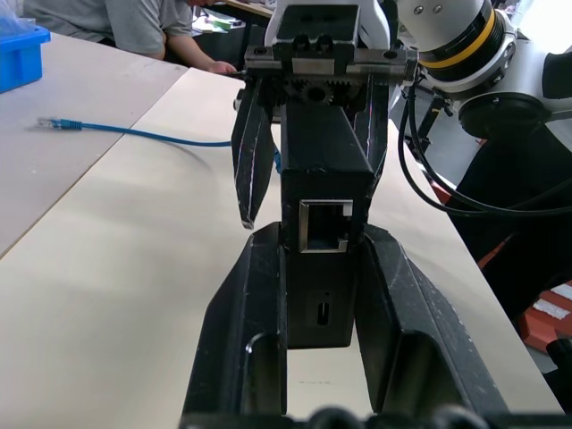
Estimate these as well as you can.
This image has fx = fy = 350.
In the real scene, the person located at (135, 27) and the spot at (428, 74) are separated by 43.0 in, point to point.
The scene depth at the spot at (263, 229) is 3.6 in.
Of the spot at (166, 138) and the spot at (340, 81), the one farther from the camera is the spot at (166, 138).
Of the spot at (213, 198) and the person located at (135, 27), the more distant from the viewpoint is the person located at (135, 27).
For the spot at (70, 168) versus the spot at (428, 74), the deeper object is the spot at (70, 168).
